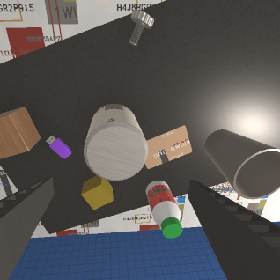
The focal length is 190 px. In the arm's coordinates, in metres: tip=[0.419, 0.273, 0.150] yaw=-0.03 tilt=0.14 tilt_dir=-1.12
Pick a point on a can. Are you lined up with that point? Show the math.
Can: at (115, 143)
Going straight down, the gripper lands at: (116, 135)
Error right in the picture ~ -0.001 m
Error up in the picture ~ -0.010 m
Picture right, in the arm's axes = (cos(yaw), sin(yaw)) = (cos(-0.03), sin(-0.03)) = (1.000, -0.030)
Picture up, in the arm's axes = (-sin(yaw), cos(yaw)) = (0.030, 1.000)
Move = error right * picture right + error up * picture up = -0.001 * (1.000, -0.030) + (-0.010) * (0.030, 1.000) = (-0.001, -0.010) m
New position = tip + move = (0.419, 0.273) + (-0.001, -0.010) = (0.418, 0.263) m
Length of the move = sqrt((-0.001)**2 + (-0.010)**2) = 0.010 m
Lined up (within 0.02 m)? 0.010 < 0.02, so yes
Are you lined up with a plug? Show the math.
Plug: at (59, 147)
Going straight down, the gripper lands at: (116, 135)
Error right in the picture ~ -0.089 m
Error up in the picture ~ -0.057 m
Picture right, in the arm's axes = (cos(yaw), sin(yaw)) = (cos(-0.03), sin(-0.03)) = (1.000, -0.030)
Picture up, in the arm's axes = (-sin(yaw), cos(yaw)) = (0.030, 1.000)
Move = error right * picture right + error up * picture up = -0.089 * (1.000, -0.030) + (-0.057) * (0.030, 1.000) = (-0.091, -0.054) m
New position = tip + move = (0.419, 0.273) + (-0.091, -0.054) = (0.328, 0.219) m
Length of the move = sqrt((-0.091)**2 + (-0.054)**2) = 0.106 m
Lined up (within 0.02 m)? 0.106 >= 0.02, so no
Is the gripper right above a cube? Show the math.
Cube: at (97, 192)
Going straight down, the gripper lands at: (116, 135)
Error right in the picture ~ -0.028 m
Error up in the picture ~ -0.125 m
Picture right, in the arm's axes = (cos(yaw), sin(yaw)) = (cos(-0.03), sin(-0.03)) = (1.000, -0.030)
Picture up, in the arm's axes = (-sin(yaw), cos(yaw)) = (0.030, 1.000)
Move = error right * picture right + error up * picture up = -0.028 * (1.000, -0.030) + (-0.125) * (0.030, 1.000) = (-0.032, -0.124) m
New position = tip + move = (0.419, 0.273) + (-0.032, -0.124) = (0.387, 0.149) m
Length of the move = sqrt((-0.032)**2 + (-0.124)**2) = 0.128 m
Lined up (within 0.02 m)? 0.128 >= 0.02, so no
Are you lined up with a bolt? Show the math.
Bolt: at (141, 22)
Going straight down, the gripper lands at: (116, 135)
Error right in the picture ~ 0.033 m
Error up in the picture ~ 0.115 m
Picture right, in the arm's axes = (cos(yaw), sin(yaw)) = (cos(-0.03), sin(-0.03)) = (1.000, -0.030)
Picture up, in the arm's axes = (-sin(yaw), cos(yaw)) = (0.030, 1.000)
Move = error right * picture right + error up * picture up = 0.033 * (1.000, -0.030) + 0.115 * (0.030, 1.000) = (0.036, 0.114) m
New position = tip + move = (0.419, 0.273) + (0.036, 0.114) = (0.455, 0.387) m
Length of the move = sqrt(0.036**2 + 0.114**2) = 0.120 m
Lined up (within 0.02 m)? 0.120 >= 0.02, so no
